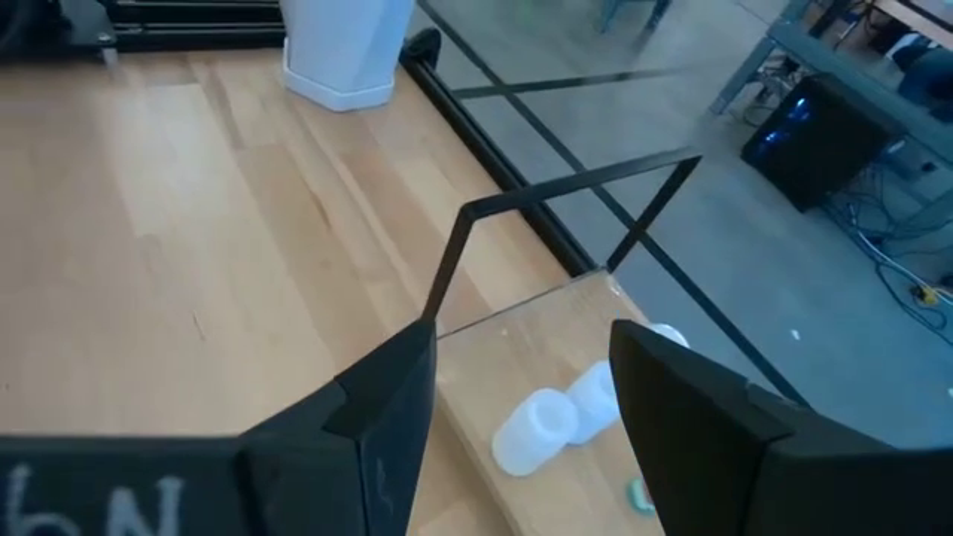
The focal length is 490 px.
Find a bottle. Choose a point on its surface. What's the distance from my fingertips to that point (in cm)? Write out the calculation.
Where the fingertips would meet: at (523, 347), depth ≈ 10.9 cm
Bottle: at (530, 438), depth ≈ 26.3 cm
Forward = object depth - fingertip depth = 26.3 - 10.9 = 15.4 cm
Right of the fingertips ≈ 1.9 cm
Down from the fingertips ≈ 7.6 cm
Distance = √(forward² + right² + down²) = √(15.4² + 1.9² + 7.6²) = 17.3 cm
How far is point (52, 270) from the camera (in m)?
0.336
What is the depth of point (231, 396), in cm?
31.9
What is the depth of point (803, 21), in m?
2.604
